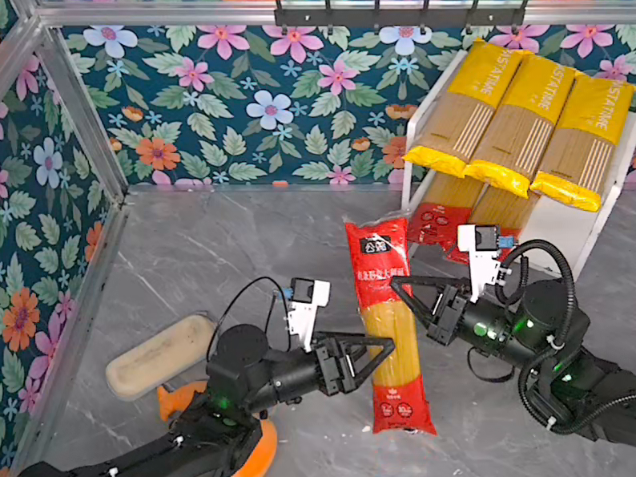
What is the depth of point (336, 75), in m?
1.068
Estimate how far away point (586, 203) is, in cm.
73.4
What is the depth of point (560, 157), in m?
0.776
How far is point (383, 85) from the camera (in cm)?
108.4
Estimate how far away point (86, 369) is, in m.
0.980
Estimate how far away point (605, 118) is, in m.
0.824
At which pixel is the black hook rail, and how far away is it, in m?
(475, 15), 0.936 m
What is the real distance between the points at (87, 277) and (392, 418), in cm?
72.1
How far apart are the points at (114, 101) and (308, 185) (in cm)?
40.7
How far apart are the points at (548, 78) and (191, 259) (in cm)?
71.2
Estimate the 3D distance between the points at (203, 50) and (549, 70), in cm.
58.3
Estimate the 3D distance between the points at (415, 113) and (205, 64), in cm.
44.0
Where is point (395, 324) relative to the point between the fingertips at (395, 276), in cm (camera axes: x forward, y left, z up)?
-0.1, 0.0, -5.9
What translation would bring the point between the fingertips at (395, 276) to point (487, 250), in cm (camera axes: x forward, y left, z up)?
-5.7, -10.5, 3.4
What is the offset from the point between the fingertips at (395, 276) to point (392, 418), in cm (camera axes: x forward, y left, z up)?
2.4, 0.3, -18.6
